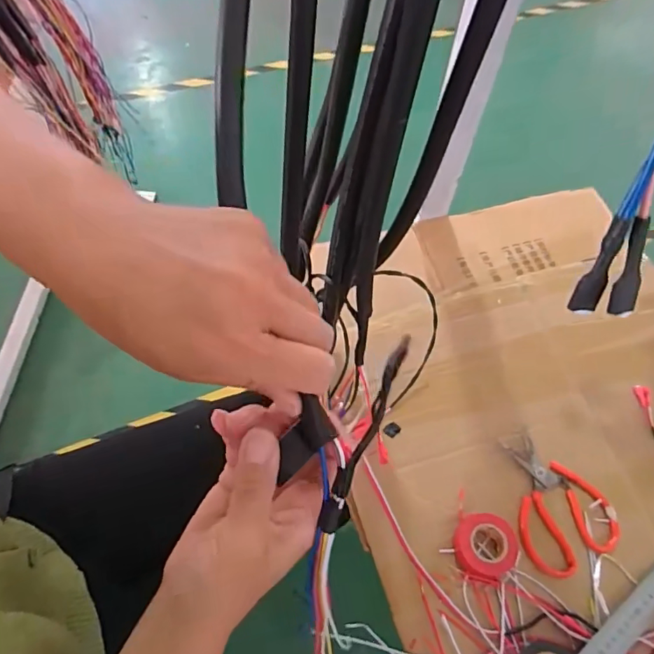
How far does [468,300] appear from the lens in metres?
0.615

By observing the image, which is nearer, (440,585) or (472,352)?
(440,585)

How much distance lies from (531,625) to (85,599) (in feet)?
1.359

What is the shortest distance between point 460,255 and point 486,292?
7.2cm

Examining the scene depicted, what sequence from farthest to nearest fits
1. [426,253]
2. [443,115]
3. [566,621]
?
[426,253] > [566,621] > [443,115]

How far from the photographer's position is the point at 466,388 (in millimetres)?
548

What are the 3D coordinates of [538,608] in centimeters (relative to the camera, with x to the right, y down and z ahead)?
(20.4, 27.1, 42.5)

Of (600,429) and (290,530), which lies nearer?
(290,530)

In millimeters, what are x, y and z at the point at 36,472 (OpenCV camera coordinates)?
(-340, 173, 558)

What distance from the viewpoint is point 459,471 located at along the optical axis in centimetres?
49.2

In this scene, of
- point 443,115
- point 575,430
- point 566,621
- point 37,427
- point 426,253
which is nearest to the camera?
point 443,115

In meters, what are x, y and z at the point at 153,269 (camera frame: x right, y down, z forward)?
(-0.068, -0.021, 0.197)

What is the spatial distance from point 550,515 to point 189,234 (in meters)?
0.453

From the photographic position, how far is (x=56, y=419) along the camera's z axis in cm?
116.2

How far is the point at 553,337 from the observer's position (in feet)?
1.902

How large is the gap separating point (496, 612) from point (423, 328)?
312 mm

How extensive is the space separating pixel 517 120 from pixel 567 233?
1429 mm

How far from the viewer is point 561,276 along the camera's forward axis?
2.107ft

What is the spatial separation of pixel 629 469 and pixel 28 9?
117.4cm

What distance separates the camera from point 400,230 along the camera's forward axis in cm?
40.9

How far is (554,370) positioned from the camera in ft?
1.831

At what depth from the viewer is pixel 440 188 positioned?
2.083 ft

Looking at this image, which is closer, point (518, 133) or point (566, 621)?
point (566, 621)
